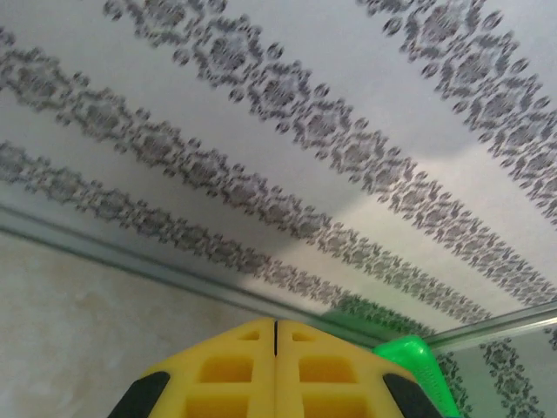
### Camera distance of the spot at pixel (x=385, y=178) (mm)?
421 millimetres.

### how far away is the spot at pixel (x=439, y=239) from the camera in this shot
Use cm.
52.7 centimetres.

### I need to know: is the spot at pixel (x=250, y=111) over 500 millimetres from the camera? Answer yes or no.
No.

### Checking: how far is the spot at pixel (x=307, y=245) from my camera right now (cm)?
53.4 centimetres.

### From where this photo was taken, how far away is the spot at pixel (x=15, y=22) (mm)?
271 millimetres.

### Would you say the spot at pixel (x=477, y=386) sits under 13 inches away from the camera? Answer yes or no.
No.

